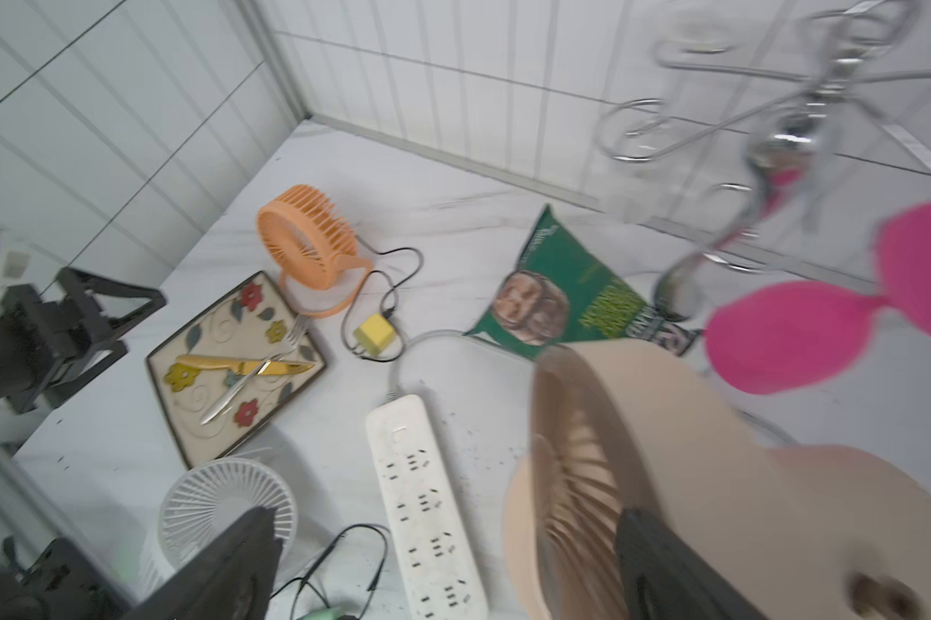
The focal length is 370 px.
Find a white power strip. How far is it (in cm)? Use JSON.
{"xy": [436, 562], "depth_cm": 40.1}
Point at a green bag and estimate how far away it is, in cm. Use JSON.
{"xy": [561, 298], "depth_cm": 42.8}
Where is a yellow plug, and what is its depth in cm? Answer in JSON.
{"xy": [373, 333], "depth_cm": 51.8}
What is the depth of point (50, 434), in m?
0.54
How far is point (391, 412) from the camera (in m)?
0.47
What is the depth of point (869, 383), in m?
0.42
